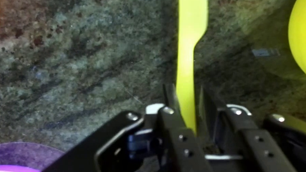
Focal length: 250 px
The depth of the bowl at x=302, y=33 is 169 mm.
The additional distance from the camera to the point at x=8, y=158, beyond the point at x=242, y=7, is 32 mm.
From the camera's viewpoint, the farther of the point at x=215, y=151 and the yellow knife at x=192, y=13 is the point at x=215, y=151.
